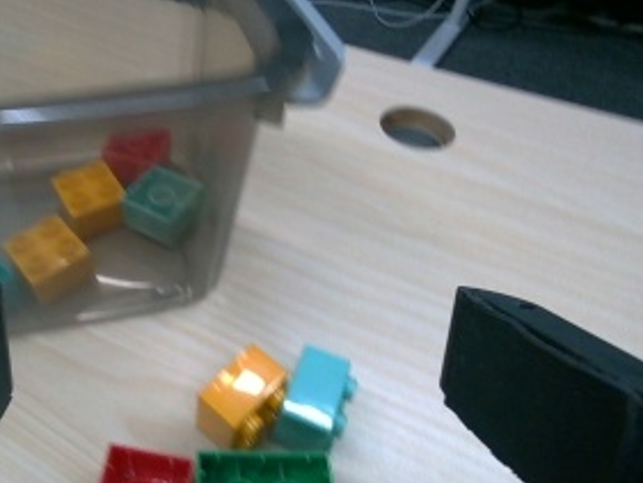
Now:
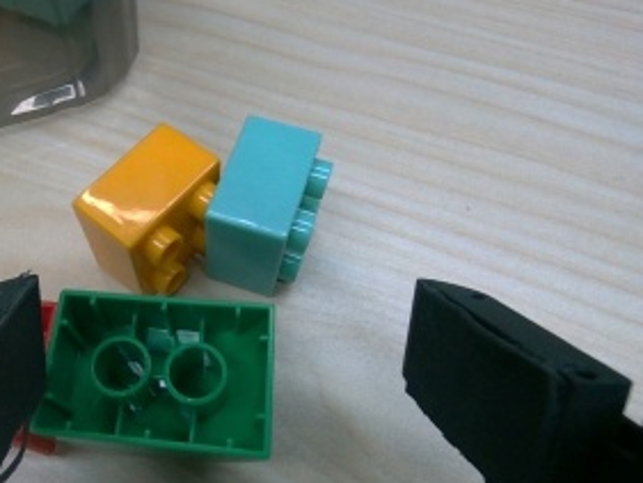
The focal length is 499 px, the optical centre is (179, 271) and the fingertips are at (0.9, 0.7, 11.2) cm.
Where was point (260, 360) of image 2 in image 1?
out of view
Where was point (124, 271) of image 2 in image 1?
[223, 438]
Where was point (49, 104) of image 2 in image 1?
[162, 302]
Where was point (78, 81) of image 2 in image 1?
[183, 287]
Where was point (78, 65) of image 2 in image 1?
[181, 274]
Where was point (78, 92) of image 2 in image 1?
[184, 296]
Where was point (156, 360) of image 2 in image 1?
out of view
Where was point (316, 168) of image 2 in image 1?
[348, 382]
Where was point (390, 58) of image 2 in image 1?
[392, 290]
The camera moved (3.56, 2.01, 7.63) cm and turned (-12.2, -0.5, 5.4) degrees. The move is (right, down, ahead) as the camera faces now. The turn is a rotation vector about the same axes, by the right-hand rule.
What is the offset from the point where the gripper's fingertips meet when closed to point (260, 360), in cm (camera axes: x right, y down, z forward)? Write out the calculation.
Match in image 1: out of view, so can't triangulate
Depth by eye ≈ 10.7 cm
Right of the camera = (x - centre x) × depth / focal length = (260 - 179) × 10.7 / 499 = 1.7 cm
Down from the camera = (y - centre y) × depth / focal length = (360 - 271) × 10.7 / 499 = 1.9 cm
From the fingertips = (right, down, depth) - fingertips = (1.7, 1.9, 10.7) - (0.9, 0.7, 11.2) = (0.8, 1.2, -0.5) cm
Would closing now pinch that exact spot? maybe
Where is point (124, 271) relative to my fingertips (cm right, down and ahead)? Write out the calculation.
Match in image 1: (223, 438)
Lens distortion: small
Corrected for the turn = (223, 438) rotated by (12.2, 0.5, -5.4) degrees = (235, 322)
Shift in x = 235 - 124 = 111 px
Pixels from centre = 235 - 179 = 56 px
Depth = (focal length × move right - pixels from centre × move ahead) / shift = (499 × 3.56 - 56 × 7.63) / 111 = (1776.44 - 427.28) / 111 = 1349.16 / 111 = 12.2 cm
Right of the camera = (x - centre x) × depth / focal length = (124 - 179) × 12.2 / 499 = -1.3 cm
Down from the camera = (y - centre y) × depth / focal length = (271 - 271) × 12.2 / 499 = 0.0 cm
From the fingertips = (right, down, depth) - fingertips = (-1.3, 0.0, 12.2) - (0.9, 0.7, 11.2) = (-2.2, -0.7, 1.0) cm
Would closing now pinch that exact spot? maybe
